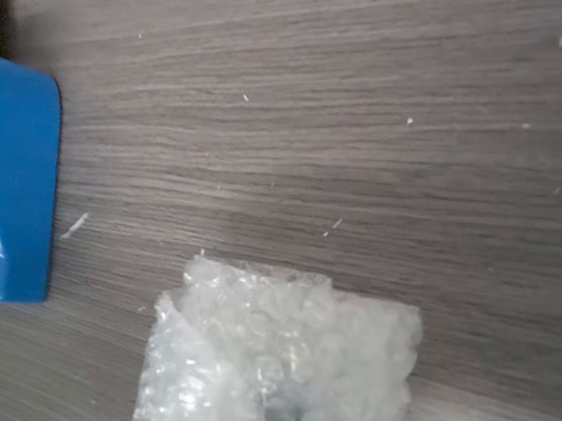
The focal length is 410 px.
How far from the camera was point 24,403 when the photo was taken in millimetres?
222

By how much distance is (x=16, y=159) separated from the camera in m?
0.206

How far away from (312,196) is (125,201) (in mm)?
98

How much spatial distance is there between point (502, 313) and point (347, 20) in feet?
0.351

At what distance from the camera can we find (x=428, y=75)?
144 millimetres

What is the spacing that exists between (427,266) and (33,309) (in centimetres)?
21.5

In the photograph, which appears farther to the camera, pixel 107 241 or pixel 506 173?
pixel 107 241

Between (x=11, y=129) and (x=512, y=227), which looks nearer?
(x=512, y=227)

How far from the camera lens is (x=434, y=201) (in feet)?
0.452

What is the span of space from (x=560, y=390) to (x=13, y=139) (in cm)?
24.7

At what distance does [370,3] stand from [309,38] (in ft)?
0.078

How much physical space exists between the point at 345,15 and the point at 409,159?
5.6 centimetres

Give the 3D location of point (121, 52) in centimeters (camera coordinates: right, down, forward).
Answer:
(-8.0, -7.2, 21.0)

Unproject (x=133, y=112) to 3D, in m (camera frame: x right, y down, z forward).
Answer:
(-0.072, -0.043, 0.203)

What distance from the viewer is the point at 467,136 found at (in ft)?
0.447

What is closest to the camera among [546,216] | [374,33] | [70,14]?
[546,216]

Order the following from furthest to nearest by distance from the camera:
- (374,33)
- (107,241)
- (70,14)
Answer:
(70,14) > (107,241) > (374,33)

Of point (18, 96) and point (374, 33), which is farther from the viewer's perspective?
point (18, 96)

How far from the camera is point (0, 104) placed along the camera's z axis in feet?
0.663

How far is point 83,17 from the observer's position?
8.85 inches

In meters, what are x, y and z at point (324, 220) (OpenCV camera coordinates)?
(0.016, 0.004, 0.153)

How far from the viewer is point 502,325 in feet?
0.410

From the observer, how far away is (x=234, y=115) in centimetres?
17.6
